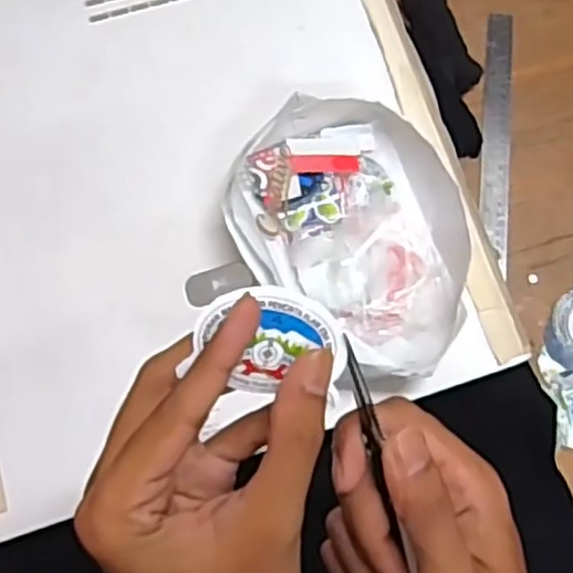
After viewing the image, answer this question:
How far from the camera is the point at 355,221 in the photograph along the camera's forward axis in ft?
1.837

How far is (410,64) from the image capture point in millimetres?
604

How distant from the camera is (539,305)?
737mm

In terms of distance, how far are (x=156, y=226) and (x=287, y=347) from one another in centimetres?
30.5

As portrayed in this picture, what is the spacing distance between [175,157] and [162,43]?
0.319ft

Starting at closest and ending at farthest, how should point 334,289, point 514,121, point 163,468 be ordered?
point 163,468
point 334,289
point 514,121

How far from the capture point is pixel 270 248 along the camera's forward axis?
0.555 metres

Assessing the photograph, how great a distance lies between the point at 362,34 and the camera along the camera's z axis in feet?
1.977

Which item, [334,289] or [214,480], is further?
[334,289]

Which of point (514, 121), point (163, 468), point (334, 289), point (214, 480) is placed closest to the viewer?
point (163, 468)

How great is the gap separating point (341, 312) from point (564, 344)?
283mm

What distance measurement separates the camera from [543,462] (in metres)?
0.673

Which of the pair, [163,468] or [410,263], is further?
[410,263]

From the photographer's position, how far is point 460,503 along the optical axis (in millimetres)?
320

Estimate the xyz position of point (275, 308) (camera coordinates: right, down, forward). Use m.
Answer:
(-0.004, 0.008, 0.294)

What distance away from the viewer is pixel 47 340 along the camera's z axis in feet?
1.851

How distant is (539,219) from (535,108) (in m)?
0.120

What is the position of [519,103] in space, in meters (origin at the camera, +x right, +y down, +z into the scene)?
(0.240, -0.188, 0.768)

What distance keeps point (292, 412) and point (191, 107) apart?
36.7cm

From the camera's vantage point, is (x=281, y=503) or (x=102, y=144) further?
(x=102, y=144)

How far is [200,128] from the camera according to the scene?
1.949 ft

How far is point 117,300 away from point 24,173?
0.122m

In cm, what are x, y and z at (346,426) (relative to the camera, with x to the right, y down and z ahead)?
(2.5, 5.6, 32.1)
